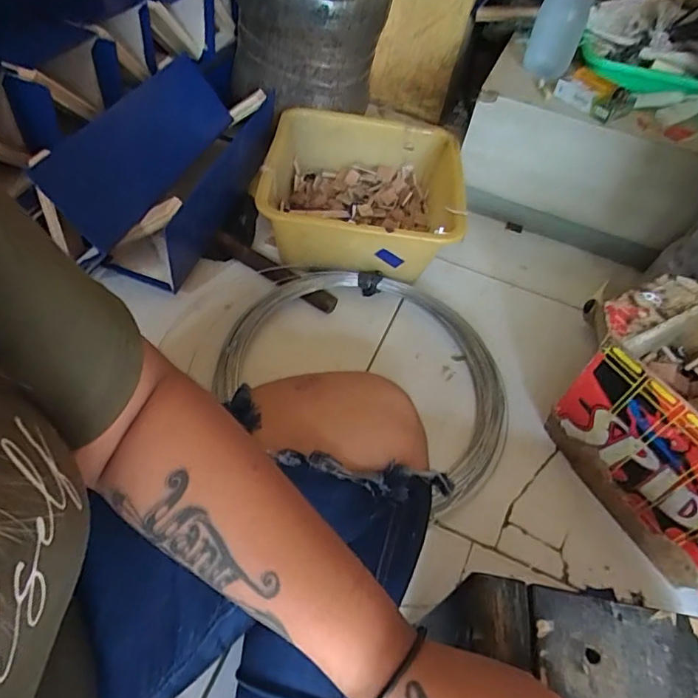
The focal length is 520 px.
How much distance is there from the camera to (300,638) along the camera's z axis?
0.254m

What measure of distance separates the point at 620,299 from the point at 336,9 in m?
0.501

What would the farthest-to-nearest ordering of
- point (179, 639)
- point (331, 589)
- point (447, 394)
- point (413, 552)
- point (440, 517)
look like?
point (447, 394)
point (440, 517)
point (413, 552)
point (179, 639)
point (331, 589)

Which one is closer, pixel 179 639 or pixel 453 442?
pixel 179 639

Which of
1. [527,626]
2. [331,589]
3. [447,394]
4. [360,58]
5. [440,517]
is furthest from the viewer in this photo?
[360,58]

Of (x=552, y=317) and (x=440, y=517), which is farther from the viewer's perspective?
(x=552, y=317)

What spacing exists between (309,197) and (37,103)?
38.4 centimetres

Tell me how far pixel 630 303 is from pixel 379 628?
16.69 inches

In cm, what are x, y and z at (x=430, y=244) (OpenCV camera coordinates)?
(10.1, -13.1, 65.4)

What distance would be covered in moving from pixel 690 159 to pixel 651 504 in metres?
0.465

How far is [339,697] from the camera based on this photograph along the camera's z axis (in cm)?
36.8

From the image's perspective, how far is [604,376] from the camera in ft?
1.750

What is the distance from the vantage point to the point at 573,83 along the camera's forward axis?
2.350 feet

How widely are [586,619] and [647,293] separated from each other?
0.354 metres

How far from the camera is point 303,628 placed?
254 mm

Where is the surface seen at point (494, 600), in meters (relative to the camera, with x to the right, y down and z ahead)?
(0.084, 0.147, 0.313)

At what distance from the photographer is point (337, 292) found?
71.4 cm

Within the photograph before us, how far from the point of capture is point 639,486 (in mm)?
536

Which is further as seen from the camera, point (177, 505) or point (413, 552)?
point (413, 552)

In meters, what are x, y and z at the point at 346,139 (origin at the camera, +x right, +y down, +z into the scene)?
(-0.004, -0.326, 0.801)

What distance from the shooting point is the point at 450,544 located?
0.540 metres

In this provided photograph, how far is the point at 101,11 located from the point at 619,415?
789 millimetres

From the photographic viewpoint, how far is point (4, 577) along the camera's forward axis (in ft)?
0.542
